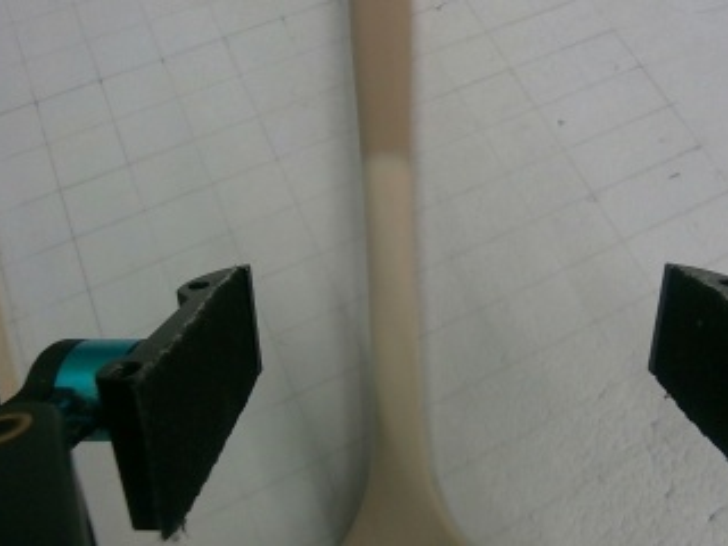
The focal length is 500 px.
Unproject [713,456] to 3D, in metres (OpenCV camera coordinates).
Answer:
(0.105, 0.055, 0.139)

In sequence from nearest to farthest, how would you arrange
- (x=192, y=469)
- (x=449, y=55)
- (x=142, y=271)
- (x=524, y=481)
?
(x=192, y=469) → (x=524, y=481) → (x=142, y=271) → (x=449, y=55)

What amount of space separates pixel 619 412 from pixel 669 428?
0.016 m

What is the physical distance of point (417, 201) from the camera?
16.9cm

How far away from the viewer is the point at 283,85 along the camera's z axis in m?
0.186

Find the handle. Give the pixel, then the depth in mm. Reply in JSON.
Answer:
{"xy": [387, 228], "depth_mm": 167}

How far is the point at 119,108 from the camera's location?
0.186 meters

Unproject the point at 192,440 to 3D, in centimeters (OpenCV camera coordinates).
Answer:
(-2.6, 2.5, 7.7)

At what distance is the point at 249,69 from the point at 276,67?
0.034ft

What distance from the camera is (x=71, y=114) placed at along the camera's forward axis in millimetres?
186

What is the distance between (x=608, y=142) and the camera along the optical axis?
17.3cm

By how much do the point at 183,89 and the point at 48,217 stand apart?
0.064 meters

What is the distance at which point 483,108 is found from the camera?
18.0 centimetres

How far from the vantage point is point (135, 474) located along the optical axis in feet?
0.221

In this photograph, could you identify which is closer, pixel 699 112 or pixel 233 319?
pixel 233 319

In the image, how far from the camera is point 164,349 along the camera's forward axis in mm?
71

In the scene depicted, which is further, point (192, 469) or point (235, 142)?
point (235, 142)

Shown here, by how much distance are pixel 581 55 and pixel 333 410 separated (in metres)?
0.161
